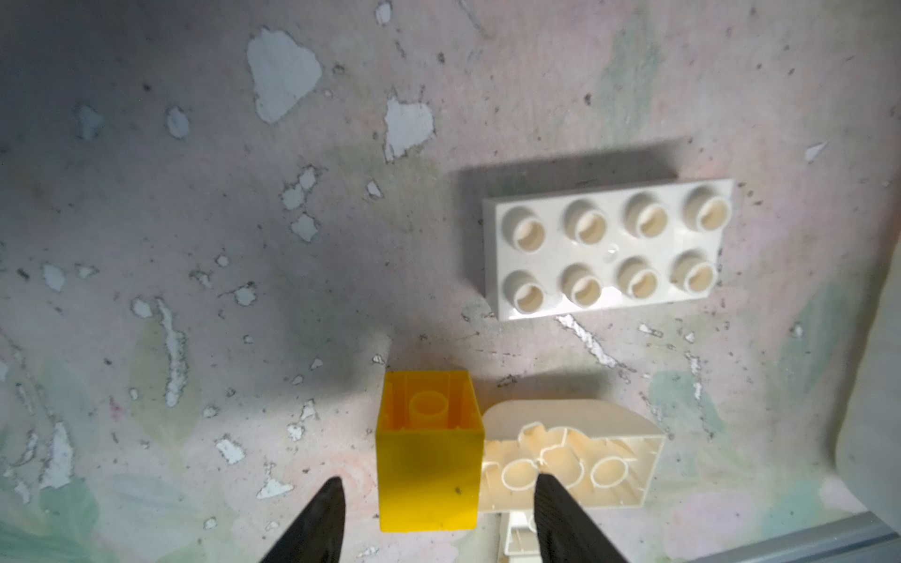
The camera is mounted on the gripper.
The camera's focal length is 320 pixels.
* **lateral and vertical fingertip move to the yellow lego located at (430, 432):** Left 2 mm, then up 16 mm.
